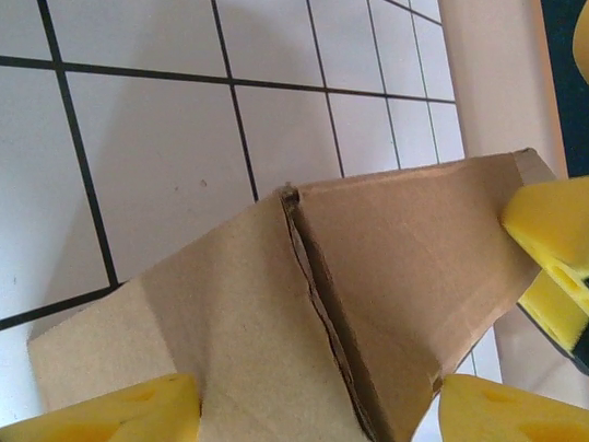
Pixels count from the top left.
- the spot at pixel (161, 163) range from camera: 22.3 cm.
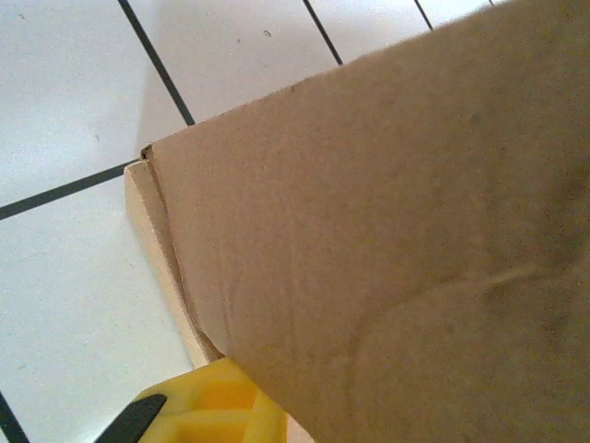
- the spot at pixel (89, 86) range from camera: 14.2 cm.
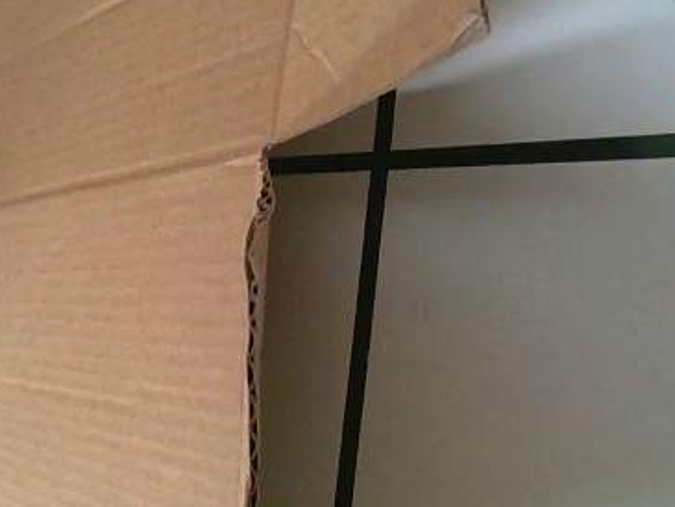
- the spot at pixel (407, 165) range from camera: 15.0 cm.
